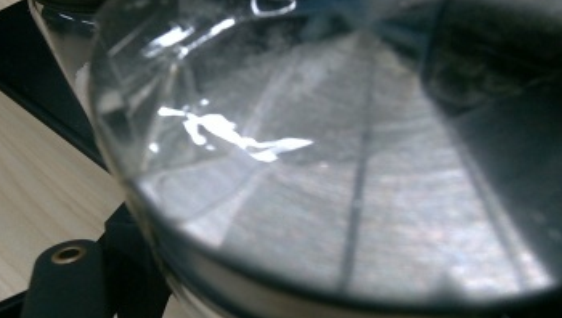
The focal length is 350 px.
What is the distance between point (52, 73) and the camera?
0.265 m

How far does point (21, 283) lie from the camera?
190 millimetres

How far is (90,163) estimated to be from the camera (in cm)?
23.6

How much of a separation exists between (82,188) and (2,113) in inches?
3.79

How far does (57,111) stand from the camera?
247 mm

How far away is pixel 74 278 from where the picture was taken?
59 millimetres

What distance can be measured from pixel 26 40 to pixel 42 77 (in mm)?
49

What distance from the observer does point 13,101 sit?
255mm

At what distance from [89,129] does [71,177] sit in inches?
1.44

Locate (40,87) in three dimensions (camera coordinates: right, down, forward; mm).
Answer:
(-184, -55, 257)

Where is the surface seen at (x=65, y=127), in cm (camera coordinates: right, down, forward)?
(-15.5, -2.2, 24.2)

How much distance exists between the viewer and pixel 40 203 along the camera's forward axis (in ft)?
0.708

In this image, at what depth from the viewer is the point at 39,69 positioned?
26.5 centimetres

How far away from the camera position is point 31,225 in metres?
0.208

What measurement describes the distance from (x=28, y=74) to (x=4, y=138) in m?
0.058

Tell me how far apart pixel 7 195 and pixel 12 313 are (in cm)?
19.9

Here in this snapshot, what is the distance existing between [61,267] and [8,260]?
18.3 centimetres

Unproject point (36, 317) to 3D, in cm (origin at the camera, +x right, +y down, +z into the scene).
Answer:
(-3.7, 2.4, 5.1)
